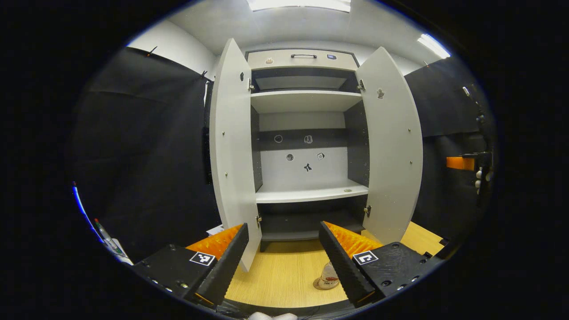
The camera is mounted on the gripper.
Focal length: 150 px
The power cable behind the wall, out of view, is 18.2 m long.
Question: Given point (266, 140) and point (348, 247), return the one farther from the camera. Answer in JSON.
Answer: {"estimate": "point (266, 140)"}

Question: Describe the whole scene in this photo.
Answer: A fisheye view shows a cabinet with its two doors swung open, standing on a light wooden surface. Two gripper fingers with square markers reach in from the bottom, and a small clear object sits between them. Dark curtains or panels hang on both sides, and there are bright lights overhead.

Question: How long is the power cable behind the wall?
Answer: The power cable behind the wall is 18.2 m long.

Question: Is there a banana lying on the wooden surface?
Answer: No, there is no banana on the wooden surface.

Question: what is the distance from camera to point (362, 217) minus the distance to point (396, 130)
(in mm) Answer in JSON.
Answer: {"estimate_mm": 209}

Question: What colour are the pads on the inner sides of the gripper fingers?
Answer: Orange.

